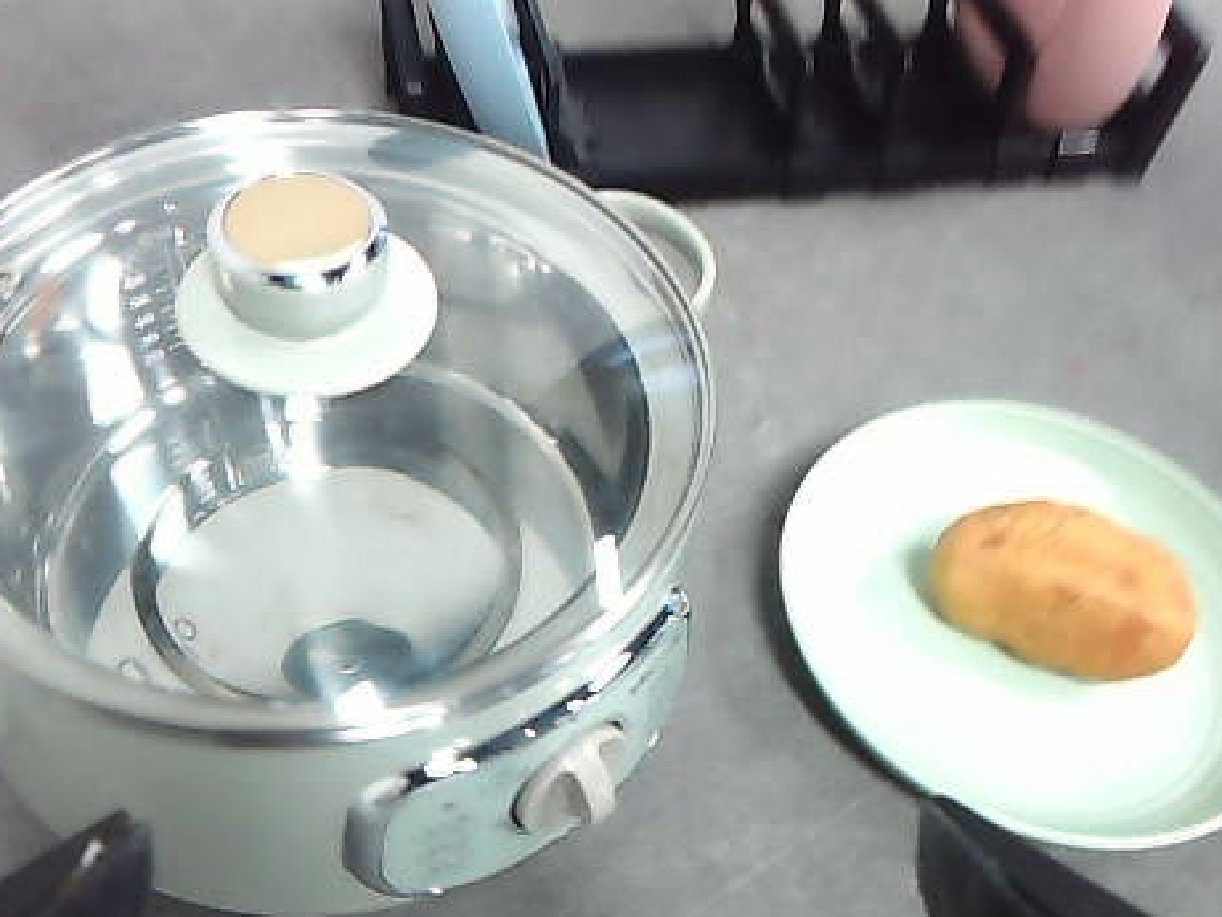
Which one is deeper in the image, the orange-brown potato or the pink dish? Answer in a sentence. Between the pink dish and the orange-brown potato, the more distant from the lens is the pink dish.
Please work out how wide the orange-brown potato is. Tell me briefly. The breadth of the orange-brown potato is about 6.2 cm.
From this vantage point, how far off is the pale green plate? Answer in a sentence. The depth at the pale green plate is 48.8 cm.
